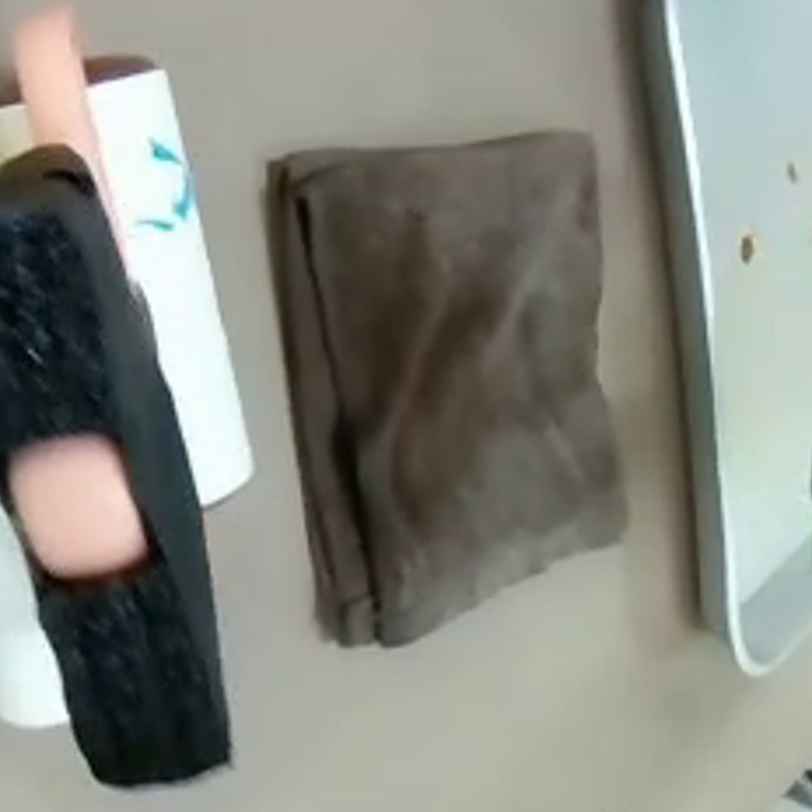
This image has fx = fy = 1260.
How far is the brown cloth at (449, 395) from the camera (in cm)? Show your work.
True size ≈ 16.0 cm
Edge pixels: (429, 149), (467, 606)
Size in the image = √((467 - 429)² + (606 - 149)²) = 459 px
Depth = focal length × true size / size in the image = 1260 × 16.0 / 459 = 43.9 cm
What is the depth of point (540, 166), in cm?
44.0
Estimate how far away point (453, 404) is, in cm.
42.4
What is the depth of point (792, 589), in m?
0.651
